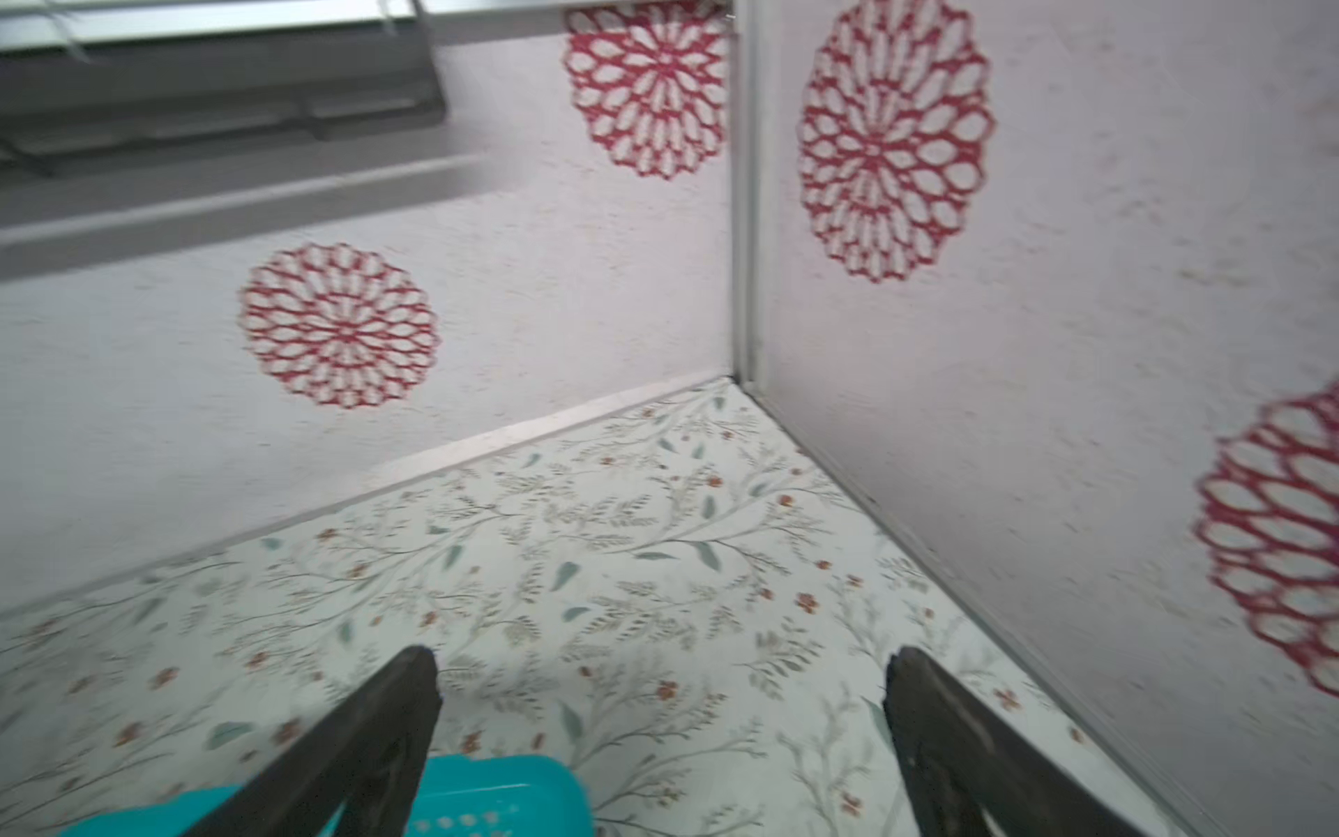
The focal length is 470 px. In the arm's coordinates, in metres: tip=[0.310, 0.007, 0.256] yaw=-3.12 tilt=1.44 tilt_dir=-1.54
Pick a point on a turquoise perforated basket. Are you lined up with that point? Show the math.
Turquoise perforated basket: at (499, 790)
Where the gripper would land if lowered straight down: below the image
Error right in the image ≈ -0.093 m
Error up in the image ≈ 0.035 m
Image right, in the arm's axes = (cos(yaw), sin(yaw)) = (cos(-3.12), sin(-3.12)) = (-1.000, -0.022)
Image up, in the arm's axes = (-sin(yaw), cos(yaw)) = (0.022, -1.000)
Move = error right × image right + error up × image up = -0.093 × (-1.000, -0.022) + 0.035 × (0.022, -1.000) = (0.094, -0.033) m
New position = tip + move = (0.310, 0.007) + (0.094, -0.033) = (0.404, -0.026) m
Distance to move = √(0.094² + (-0.033)²) = 0.100 m
Lined up (within 0.02 m)? 0.100 ≥ 0.02, so no
